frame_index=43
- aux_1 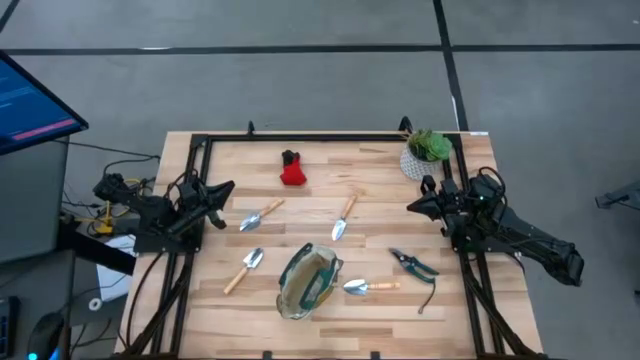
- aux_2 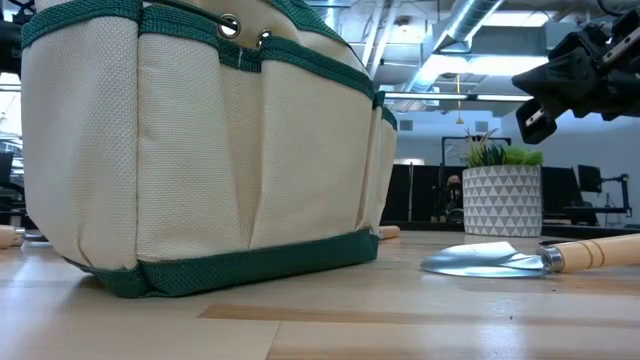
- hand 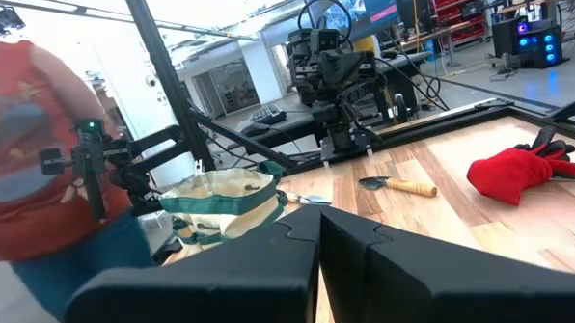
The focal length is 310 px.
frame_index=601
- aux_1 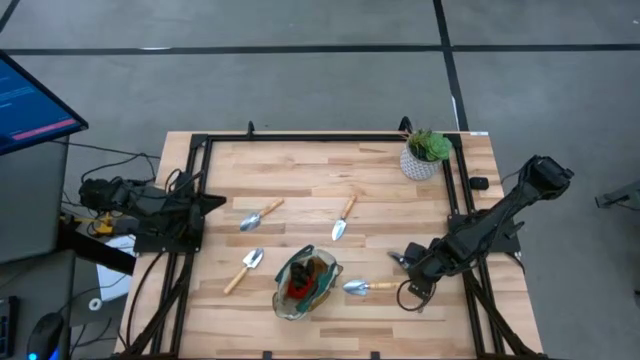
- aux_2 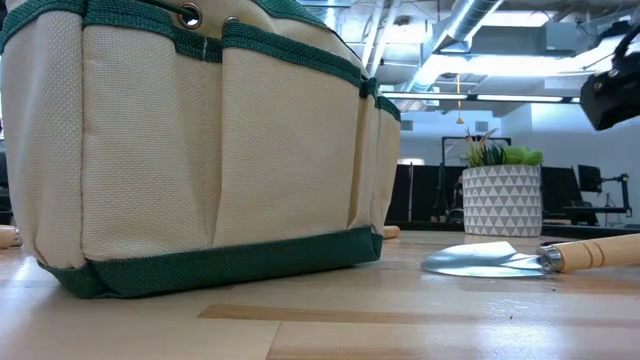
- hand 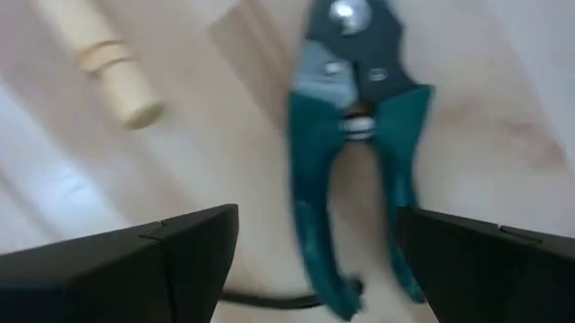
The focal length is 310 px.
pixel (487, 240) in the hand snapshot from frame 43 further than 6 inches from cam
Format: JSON {"estimate": true}
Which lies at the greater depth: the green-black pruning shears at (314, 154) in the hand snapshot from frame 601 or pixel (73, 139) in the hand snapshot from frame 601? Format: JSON {"estimate": "pixel (73, 139) in the hand snapshot from frame 601"}
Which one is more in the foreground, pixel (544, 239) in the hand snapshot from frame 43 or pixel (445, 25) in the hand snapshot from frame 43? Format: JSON {"estimate": "pixel (544, 239) in the hand snapshot from frame 43"}
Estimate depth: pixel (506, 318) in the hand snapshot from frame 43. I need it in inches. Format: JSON {"estimate_in": 1.6}
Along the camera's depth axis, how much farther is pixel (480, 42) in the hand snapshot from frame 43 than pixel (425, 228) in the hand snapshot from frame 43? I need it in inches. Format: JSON {"estimate_in": 188.7}
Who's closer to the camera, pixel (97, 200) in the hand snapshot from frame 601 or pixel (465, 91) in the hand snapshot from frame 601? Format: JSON {"estimate": "pixel (465, 91) in the hand snapshot from frame 601"}
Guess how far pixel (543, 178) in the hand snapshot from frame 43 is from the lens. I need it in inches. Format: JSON {"estimate_in": 15.7}
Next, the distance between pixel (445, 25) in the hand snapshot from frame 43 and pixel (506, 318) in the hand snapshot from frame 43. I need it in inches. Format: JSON {"estimate_in": 233.8}
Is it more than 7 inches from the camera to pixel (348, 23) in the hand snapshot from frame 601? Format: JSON {"estimate": false}
